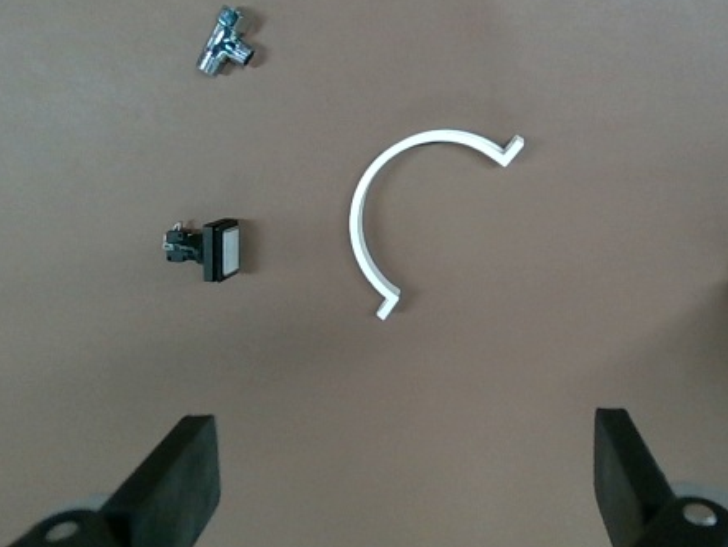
Operator: Would the gripper have to move left or right to meet the white curved strip at pixel (x=501, y=155)?
Robot: right
Operator: If we only count the gripper's forward direction, how far is the white curved strip at pixel (x=501, y=155) from the fingertips, in cm? Just the number.
Robot: 38.0
Operator: Up or down in my own frame, to aim at the white curved strip at pixel (x=501, y=155)?
Robot: up
